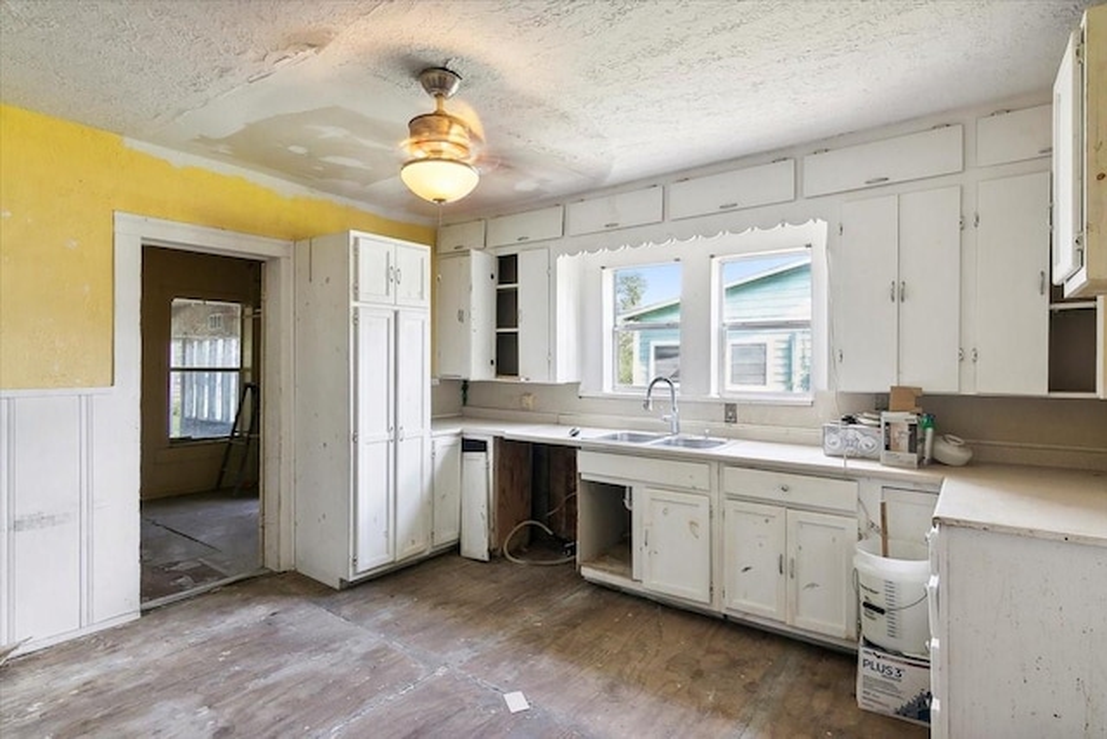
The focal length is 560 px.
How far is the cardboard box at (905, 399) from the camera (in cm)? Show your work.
Opposite edges: (888, 394), (922, 394)
Actual size ≈ 15.9 cm
Size in pixels = 922 - 888 = 34 px
Distance = focal length * actual size / size in pixels = 560 * 15.9 / 34 = 261.9 cm
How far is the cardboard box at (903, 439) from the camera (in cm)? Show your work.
Opposite edges: (901, 411), (901, 467)
Actual size ≈ 25.7 cm
Size in pixels = 467 - 411 = 56 px
Distance = focal length * actual size / size in pixels = 560 * 25.7 / 56 = 257.0 cm
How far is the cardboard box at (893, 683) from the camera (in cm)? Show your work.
Opposite edges: (862, 641), (928, 726)
Actual size ≈ 40.9 cm
Size in pixels = sqrt((928 - 862)^2 + (726 - 641)^2) = 108 px
Distance = focal length * actual size / size in pixels = 560 * 40.9 / 108 = 212.1 cm
